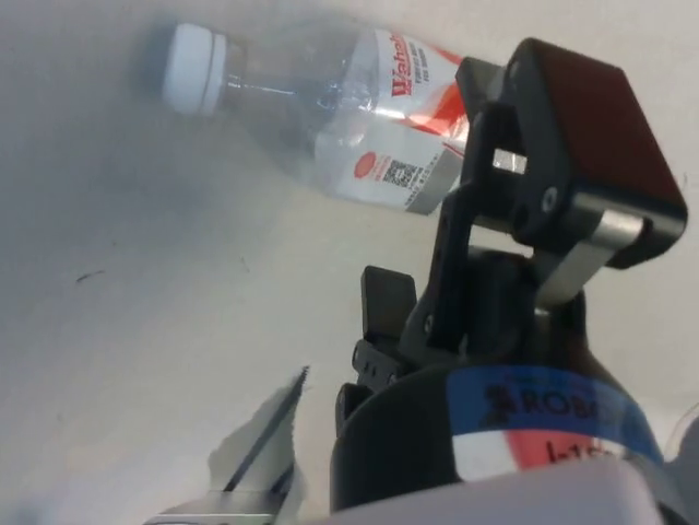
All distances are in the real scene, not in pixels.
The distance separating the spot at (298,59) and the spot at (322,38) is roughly 0.5 inches.
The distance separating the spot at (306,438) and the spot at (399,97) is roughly 12.2 inches.
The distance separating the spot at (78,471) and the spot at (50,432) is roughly 1.9 inches.
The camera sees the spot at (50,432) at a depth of 16.7 inches.
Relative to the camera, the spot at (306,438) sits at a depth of 19.4 inches.
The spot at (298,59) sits 11.2 inches from the camera.
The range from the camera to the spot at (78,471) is 18.0 inches.
